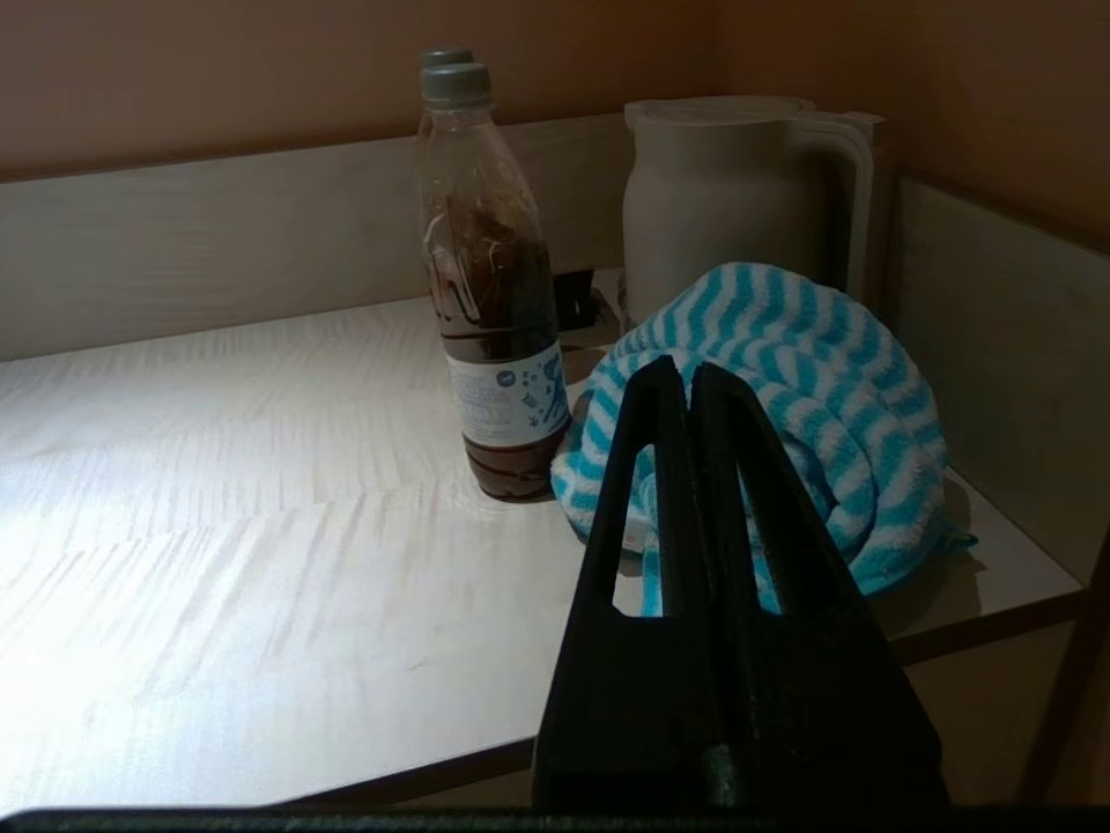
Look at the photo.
the dark bottle maximum length:
24 cm
sensor-to-cloth distance:
39 cm
true width of the dark bottle:
6 cm
the cloth at [777, 327] → the dark bottle at [485, 252] length:
16 cm
